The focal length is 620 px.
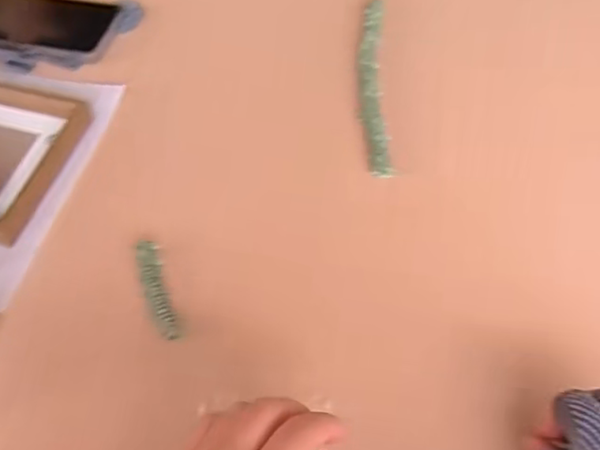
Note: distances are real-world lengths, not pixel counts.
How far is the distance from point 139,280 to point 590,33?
0.50 meters

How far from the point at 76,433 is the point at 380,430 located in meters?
0.20

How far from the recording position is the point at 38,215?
506mm

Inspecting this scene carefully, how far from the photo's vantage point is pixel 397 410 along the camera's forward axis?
41.0cm

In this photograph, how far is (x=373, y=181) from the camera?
1.695ft

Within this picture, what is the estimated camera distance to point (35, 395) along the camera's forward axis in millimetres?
398

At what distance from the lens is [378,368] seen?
42.8 centimetres

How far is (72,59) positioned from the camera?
600 millimetres

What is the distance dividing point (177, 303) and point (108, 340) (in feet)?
0.18

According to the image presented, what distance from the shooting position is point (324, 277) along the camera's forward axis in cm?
46.8

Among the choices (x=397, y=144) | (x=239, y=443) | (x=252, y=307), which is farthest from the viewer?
(x=397, y=144)

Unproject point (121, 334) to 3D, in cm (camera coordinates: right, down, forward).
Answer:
(-12.5, 7.7, 42.8)

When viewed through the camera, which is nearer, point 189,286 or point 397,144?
point 189,286

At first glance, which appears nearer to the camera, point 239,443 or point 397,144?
point 239,443

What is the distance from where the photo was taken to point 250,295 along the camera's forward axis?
45.7cm

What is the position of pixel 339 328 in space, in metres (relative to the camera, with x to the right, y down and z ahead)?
(0.027, 0.075, 0.444)

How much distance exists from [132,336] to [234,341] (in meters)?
0.07

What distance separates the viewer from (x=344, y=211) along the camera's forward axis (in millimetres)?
502

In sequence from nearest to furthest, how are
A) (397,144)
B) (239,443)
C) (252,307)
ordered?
1. (239,443)
2. (252,307)
3. (397,144)

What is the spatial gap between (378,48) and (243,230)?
0.23m

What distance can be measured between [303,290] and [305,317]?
0.92 inches

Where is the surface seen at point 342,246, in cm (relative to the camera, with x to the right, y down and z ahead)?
(3.2, 1.8, 48.4)
